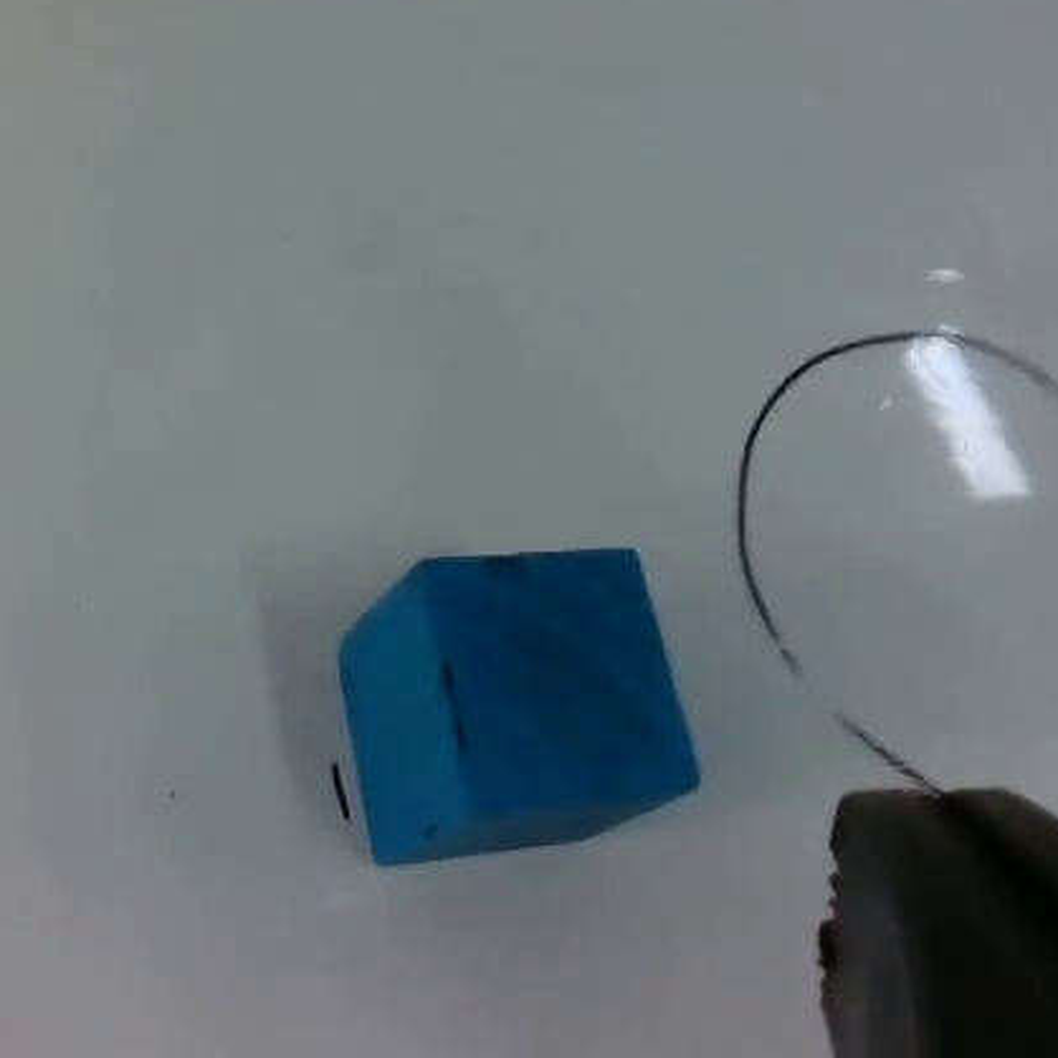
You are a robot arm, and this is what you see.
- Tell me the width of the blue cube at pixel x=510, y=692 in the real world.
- The true width of the blue cube at pixel x=510, y=692 is 6.8 cm.
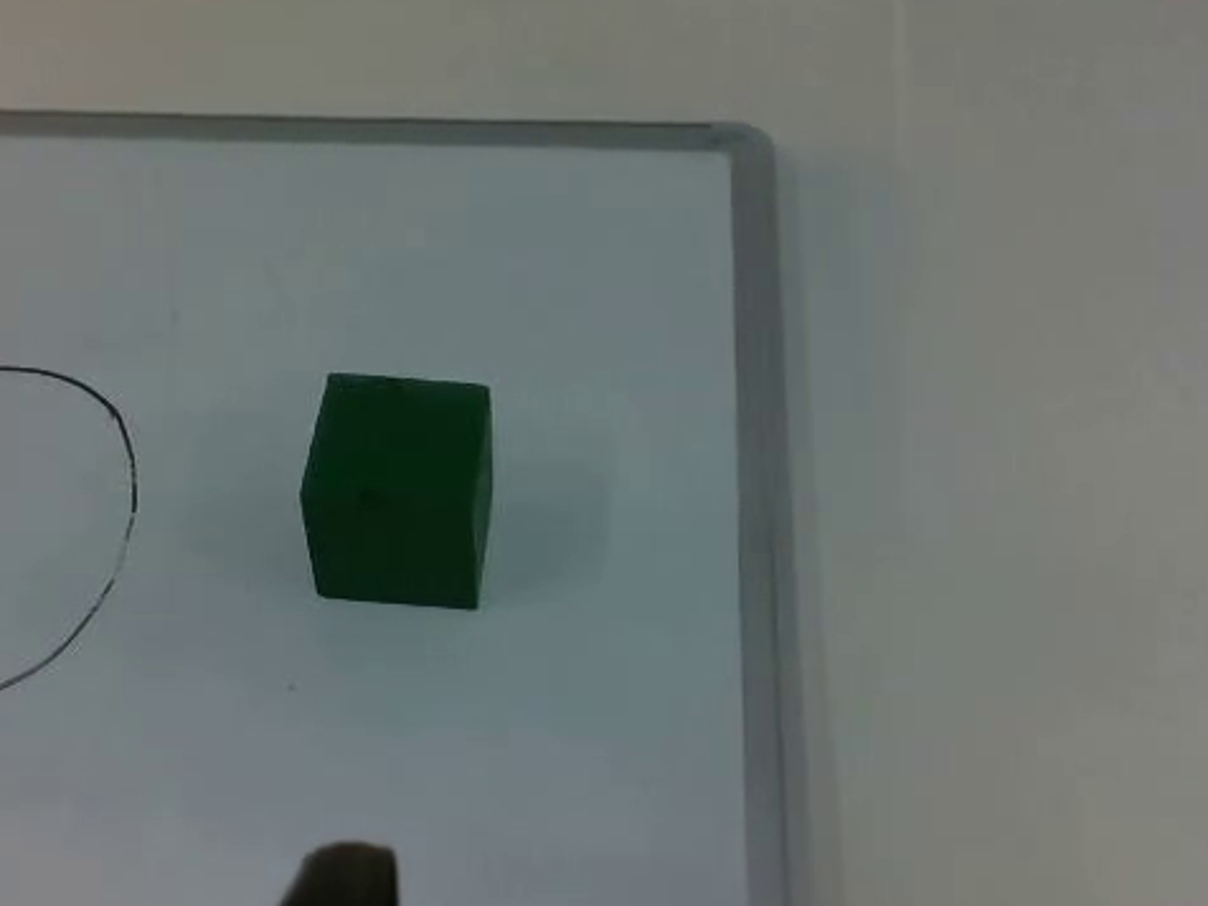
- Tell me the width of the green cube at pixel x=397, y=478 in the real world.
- The true width of the green cube at pixel x=397, y=478 is 5.4 cm.
